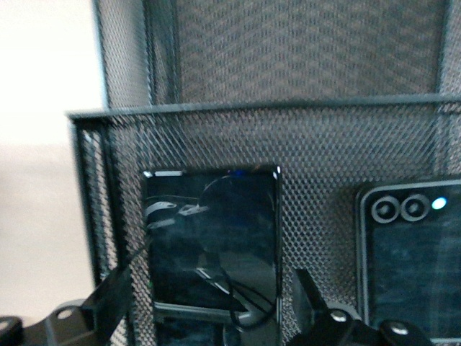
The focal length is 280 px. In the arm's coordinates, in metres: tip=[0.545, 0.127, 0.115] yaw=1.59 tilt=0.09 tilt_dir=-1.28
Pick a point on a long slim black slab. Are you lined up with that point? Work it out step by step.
Long slim black slab: pixel (210, 238)
Going straight down, the gripper lands at: (213, 275)
Gap right in the image ≈ -0.001 m
Gap up in the image ≈ 0.026 m
Image right, in the arm's axes = (cos(yaw), sin(yaw)) = (cos(1.59), sin(1.59)) = (-0.019, 1.000)
Image up, in the arm's axes = (-sin(yaw), cos(yaw)) = (-1.000, -0.019)
Move = gap right × image right + gap up × image up = -0.001 × (-0.019, 1.000) + 0.026 × (-1.000, -0.019) = (-0.026, -0.001) m
Target = tip + move = (0.545, 0.127) + (-0.026, -0.001) = (0.519, 0.126) m
Distance to move = √((-0.026)² + (-0.001)²) = 0.026 m
Lined up (within 0.02 m)? 0.026 ≥ 0.02, so no
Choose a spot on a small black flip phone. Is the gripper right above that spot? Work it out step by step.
Small black flip phone: pixel (412, 252)
Going straight down, the gripper lands at: (213, 275)
Gap right in the image ≈ 0.101 m
Gap up in the image ≈ 0.024 m
Image right, in the arm's axes = (cos(yaw), sin(yaw)) = (cos(1.59), sin(1.59)) = (-0.019, 1.000)
Image up, in the arm's axes = (-sin(yaw), cos(yaw)) = (-1.000, -0.019)
Move = gap right × image right + gap up × image up = 0.101 × (-0.019, 1.000) + 0.024 × (-1.000, -0.019) = (-0.026, 0.101) m
Target = tip + move = (0.545, 0.127) + (-0.026, 0.101) = (0.519, 0.228) m
Distance to move = √((-0.026)² + 0.101²) = 0.104 m
Lined up (within 0.02 m)? 0.104 ≥ 0.02, so no
